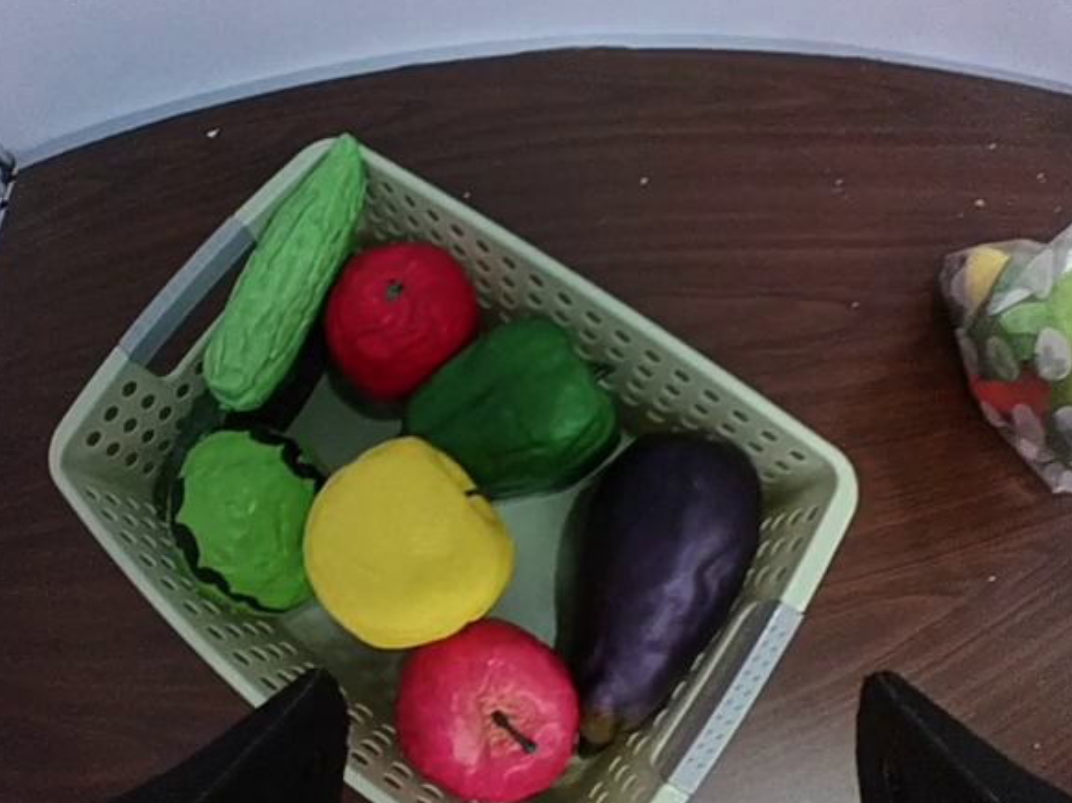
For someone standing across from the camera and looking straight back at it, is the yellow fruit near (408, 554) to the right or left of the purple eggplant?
Right.
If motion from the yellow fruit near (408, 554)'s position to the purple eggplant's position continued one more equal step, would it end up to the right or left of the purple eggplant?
Right.
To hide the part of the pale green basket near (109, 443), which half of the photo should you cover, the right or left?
Left.
